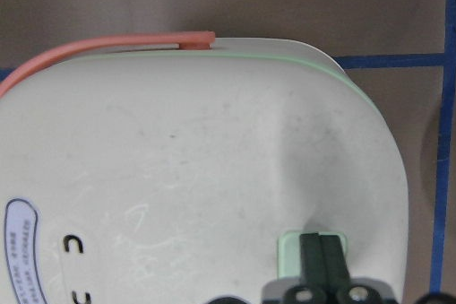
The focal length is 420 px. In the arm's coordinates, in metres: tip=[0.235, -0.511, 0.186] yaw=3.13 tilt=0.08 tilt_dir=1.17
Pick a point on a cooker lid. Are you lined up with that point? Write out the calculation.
Cooker lid: pixel (178, 181)
Going straight down, the gripper lands at: (311, 139)
Gap right in the picture ~ -0.053 m
Gap up in the picture ~ 0.031 m (as if seen from straight overhead; perspective puts the point's pixel below the landing spot)
Picture right, in the arm's axes = (cos(yaw), sin(yaw)) = (cos(3.13), sin(3.13)) = (-1.000, 0.012)
Picture up, in the arm's axes = (-sin(yaw), cos(yaw)) = (-0.012, -1.000)
Move = gap right * picture right + gap up * picture up = -0.053 * (-1.000, 0.012) + 0.031 * (-0.012, -1.000) = (0.053, -0.032) m
Goal = tip + move = (0.235, -0.511) + (0.053, -0.032) = (0.288, -0.543) m
Distance to move = sqrt(0.053**2 + (-0.032)**2) = 0.062 m
Lined up (within 0.02 m)? 0.062 >= 0.02, so no
